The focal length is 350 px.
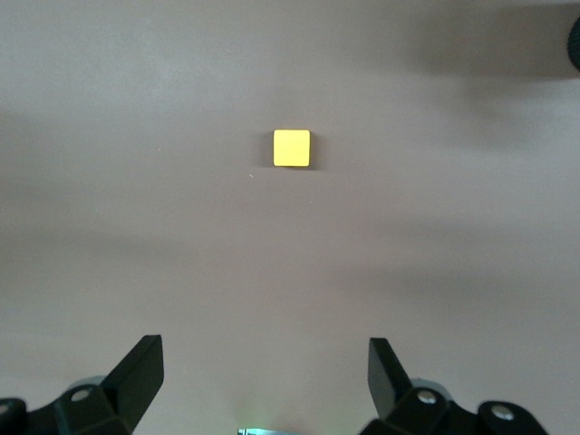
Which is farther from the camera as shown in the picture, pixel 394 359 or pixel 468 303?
pixel 468 303

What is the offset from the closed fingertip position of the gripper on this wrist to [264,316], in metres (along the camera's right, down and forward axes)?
(-0.037, 0.108, 0.437)

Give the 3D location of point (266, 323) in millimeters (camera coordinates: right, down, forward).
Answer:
(-44, 179, 604)

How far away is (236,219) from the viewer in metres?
0.56

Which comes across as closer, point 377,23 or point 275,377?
point 377,23

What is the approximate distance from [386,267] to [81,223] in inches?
19.95

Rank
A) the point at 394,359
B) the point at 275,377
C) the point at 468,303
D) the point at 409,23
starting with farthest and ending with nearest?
the point at 275,377
the point at 468,303
the point at 409,23
the point at 394,359

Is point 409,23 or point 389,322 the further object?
point 389,322

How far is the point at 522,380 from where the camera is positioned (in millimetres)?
610

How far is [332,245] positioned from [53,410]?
481mm

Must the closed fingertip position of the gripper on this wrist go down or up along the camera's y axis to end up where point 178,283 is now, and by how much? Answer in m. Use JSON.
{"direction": "down", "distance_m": 0.049}

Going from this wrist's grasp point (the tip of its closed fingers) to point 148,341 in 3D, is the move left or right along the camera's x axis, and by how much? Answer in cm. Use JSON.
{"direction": "left", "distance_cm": 4.7}

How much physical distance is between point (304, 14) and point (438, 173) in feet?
0.99

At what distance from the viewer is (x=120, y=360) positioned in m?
0.63

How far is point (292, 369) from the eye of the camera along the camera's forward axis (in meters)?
0.62

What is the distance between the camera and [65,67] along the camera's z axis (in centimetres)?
51.7

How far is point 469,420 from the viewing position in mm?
101

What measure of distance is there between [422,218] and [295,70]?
0.30m

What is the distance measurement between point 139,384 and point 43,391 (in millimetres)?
720

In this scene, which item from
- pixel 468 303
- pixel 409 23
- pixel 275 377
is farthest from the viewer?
pixel 275 377

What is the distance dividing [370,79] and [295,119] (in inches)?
4.77

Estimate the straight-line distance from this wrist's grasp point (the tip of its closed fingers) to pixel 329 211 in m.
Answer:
0.40

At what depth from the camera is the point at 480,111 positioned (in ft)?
1.67

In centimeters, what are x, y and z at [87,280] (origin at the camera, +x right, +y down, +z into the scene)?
(-35.2, 10.6, 59.7)

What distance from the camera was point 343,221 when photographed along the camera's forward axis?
0.56 metres

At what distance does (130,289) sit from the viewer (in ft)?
1.96

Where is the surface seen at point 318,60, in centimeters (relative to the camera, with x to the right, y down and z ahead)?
(3.8, -22.8, 50.2)
